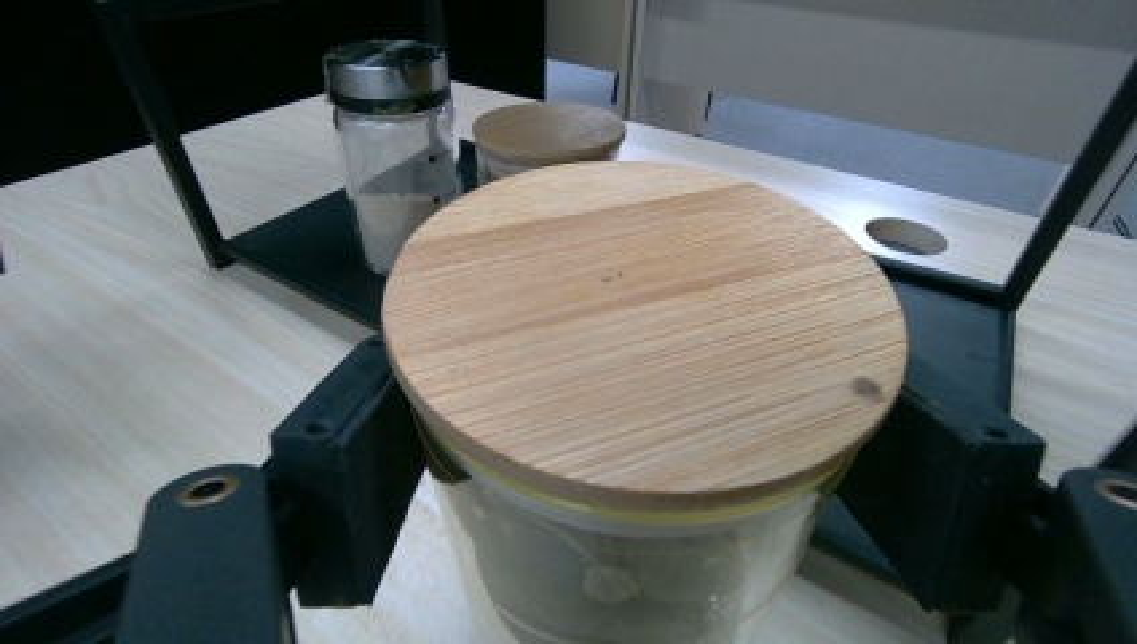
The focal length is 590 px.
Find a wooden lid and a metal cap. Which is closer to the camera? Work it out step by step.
Wooden lid: at (644, 326), depth ≈ 6.9 cm
Metal cap: at (384, 73), depth ≈ 27.5 cm
Depths: 6.9 < 27.5
Answer: wooden lid
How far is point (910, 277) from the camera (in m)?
0.352
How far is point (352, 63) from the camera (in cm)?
27.7
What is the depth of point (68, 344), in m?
0.296
